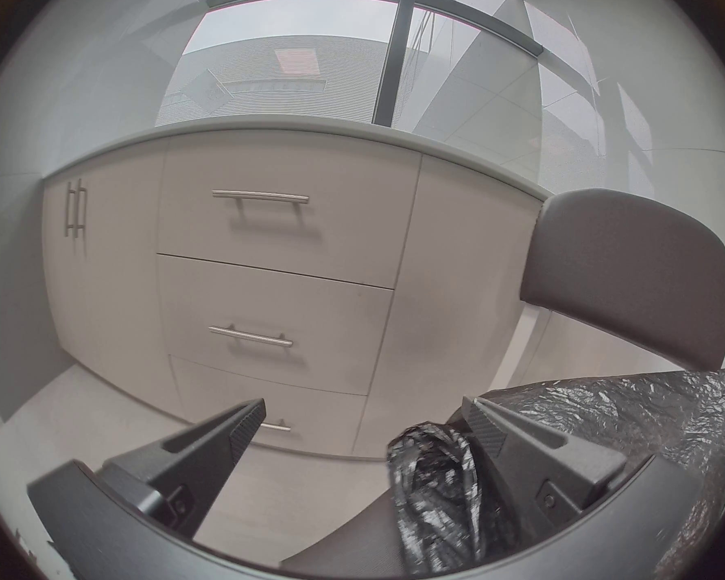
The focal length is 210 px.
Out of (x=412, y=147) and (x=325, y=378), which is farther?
(x=325, y=378)

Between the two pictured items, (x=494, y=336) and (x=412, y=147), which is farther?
(x=494, y=336)

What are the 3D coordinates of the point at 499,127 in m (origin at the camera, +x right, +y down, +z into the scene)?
(0.577, -0.687, 0.660)

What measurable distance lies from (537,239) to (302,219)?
1.155ft

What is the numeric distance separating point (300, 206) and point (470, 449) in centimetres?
34.7

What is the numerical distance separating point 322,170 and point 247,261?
7.17 inches

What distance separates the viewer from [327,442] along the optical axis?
0.43m

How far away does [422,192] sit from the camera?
0.987 ft

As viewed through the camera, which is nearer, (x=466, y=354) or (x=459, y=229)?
(x=459, y=229)

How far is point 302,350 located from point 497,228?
0.40 metres

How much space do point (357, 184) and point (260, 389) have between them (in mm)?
419

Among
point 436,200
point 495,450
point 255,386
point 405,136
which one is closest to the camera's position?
point 495,450

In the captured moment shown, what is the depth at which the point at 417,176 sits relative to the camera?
29.5 cm

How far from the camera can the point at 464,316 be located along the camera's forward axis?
1.188 feet

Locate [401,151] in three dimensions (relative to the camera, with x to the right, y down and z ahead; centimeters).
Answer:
(6.0, -20.9, 28.3)

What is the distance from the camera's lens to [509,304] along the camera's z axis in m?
0.36

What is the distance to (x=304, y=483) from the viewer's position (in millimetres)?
428

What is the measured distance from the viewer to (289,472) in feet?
1.48

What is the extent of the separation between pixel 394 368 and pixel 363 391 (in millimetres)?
80

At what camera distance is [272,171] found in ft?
0.92

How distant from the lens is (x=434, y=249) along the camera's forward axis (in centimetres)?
32.6

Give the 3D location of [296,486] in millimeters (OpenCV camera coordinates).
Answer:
(-176, 524, 413)

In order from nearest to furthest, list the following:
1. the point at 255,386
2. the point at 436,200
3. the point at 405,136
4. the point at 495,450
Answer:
the point at 495,450, the point at 405,136, the point at 436,200, the point at 255,386
